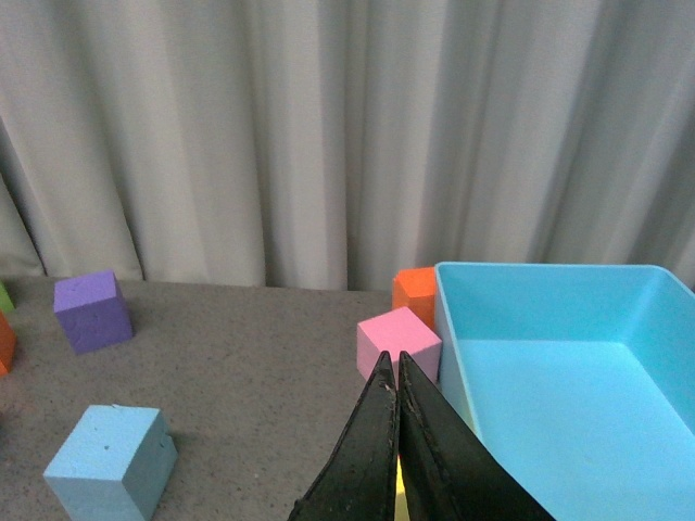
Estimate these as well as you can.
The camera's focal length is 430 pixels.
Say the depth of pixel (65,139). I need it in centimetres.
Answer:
48.0
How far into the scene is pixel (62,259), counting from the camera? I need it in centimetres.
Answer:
59.1
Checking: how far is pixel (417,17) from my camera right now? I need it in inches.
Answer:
17.1
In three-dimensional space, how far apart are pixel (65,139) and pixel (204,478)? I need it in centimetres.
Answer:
39.4
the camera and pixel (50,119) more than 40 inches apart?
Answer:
no
